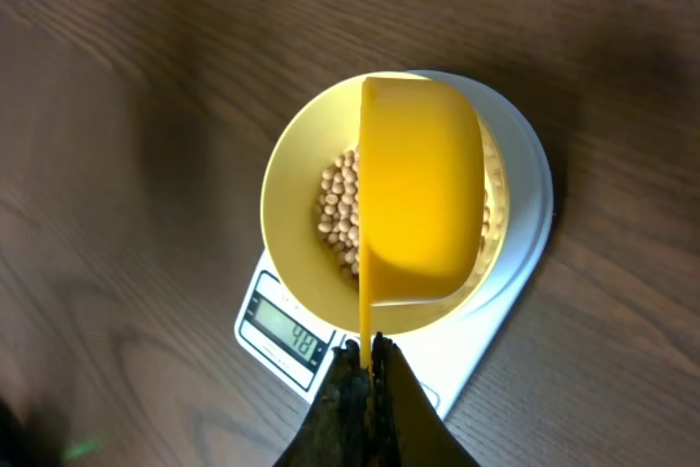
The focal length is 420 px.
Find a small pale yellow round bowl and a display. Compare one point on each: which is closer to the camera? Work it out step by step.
Small pale yellow round bowl: pixel (322, 131), depth ≈ 21.7 cm
Display: pixel (292, 335), depth ≈ 27.8 cm
Compare the depths: 21.7 < 27.8
Answer: small pale yellow round bowl
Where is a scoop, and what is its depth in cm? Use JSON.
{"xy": [421, 161], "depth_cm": 9.8}
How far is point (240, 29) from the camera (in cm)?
33.6
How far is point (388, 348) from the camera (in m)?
0.09
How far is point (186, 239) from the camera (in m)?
0.35
